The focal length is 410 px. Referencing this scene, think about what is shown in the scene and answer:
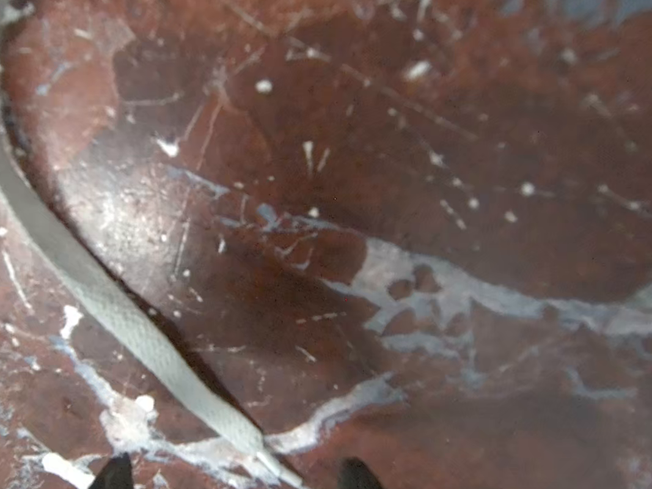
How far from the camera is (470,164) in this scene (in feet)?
0.273

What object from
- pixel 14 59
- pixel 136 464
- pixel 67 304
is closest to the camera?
pixel 14 59

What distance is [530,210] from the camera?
89mm

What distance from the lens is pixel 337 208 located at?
0.084 meters

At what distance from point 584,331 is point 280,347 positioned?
64mm

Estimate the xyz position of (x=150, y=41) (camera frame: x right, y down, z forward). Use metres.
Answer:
(-0.030, -0.033, 0.066)

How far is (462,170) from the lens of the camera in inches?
3.30

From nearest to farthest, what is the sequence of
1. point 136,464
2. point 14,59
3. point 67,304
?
1. point 14,59
2. point 67,304
3. point 136,464

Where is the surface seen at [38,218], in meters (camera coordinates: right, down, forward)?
(-0.062, -0.005, 0.077)

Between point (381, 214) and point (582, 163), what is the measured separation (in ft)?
0.113

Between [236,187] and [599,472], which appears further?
[599,472]

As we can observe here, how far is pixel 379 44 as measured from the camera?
0.072 metres

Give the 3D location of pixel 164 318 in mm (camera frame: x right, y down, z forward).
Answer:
(-38, 17, 92)

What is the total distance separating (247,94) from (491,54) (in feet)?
0.132

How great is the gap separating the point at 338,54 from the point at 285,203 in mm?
27

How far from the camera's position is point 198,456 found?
0.371 feet

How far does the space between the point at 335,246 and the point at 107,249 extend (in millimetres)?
49

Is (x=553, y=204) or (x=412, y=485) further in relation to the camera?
(x=412, y=485)

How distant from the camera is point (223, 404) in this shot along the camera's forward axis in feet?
0.345

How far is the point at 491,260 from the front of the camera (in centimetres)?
9.3

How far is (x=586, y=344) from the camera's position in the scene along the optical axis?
0.105 m

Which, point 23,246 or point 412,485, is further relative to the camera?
point 412,485

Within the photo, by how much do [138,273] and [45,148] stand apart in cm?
3.1
